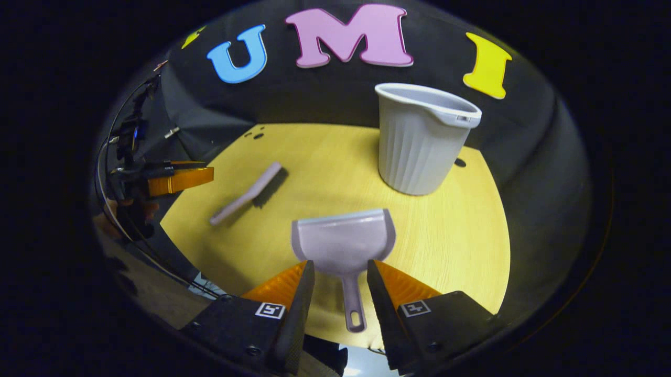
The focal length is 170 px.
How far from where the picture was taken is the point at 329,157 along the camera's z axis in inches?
18.68

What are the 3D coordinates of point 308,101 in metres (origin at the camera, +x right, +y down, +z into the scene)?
(-0.105, -0.386, 0.540)

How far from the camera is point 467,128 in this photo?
0.173 meters

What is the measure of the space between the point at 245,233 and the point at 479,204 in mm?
551

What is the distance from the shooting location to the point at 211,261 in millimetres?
277

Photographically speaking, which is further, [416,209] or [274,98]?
[274,98]

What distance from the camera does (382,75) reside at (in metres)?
0.355

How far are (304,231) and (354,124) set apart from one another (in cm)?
49.1

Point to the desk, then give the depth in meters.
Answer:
[461,235], 0.256 meters

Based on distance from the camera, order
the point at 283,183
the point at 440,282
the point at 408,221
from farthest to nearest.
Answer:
1. the point at 283,183
2. the point at 408,221
3. the point at 440,282

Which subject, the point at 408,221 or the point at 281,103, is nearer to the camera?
the point at 408,221

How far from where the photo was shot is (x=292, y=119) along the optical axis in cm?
65.6

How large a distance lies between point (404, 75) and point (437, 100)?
0.130 meters

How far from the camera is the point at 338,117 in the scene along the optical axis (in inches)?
23.04

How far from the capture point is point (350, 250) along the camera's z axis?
0.265m

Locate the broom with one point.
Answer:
(265, 179)

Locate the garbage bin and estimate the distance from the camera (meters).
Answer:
[422,139], 0.227 meters

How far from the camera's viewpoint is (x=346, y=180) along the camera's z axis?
15.76 inches

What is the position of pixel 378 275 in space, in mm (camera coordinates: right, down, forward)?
(33, 75, 115)

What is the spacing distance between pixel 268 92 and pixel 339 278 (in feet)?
2.374

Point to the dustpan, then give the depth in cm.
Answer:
(343,241), 27.6 cm
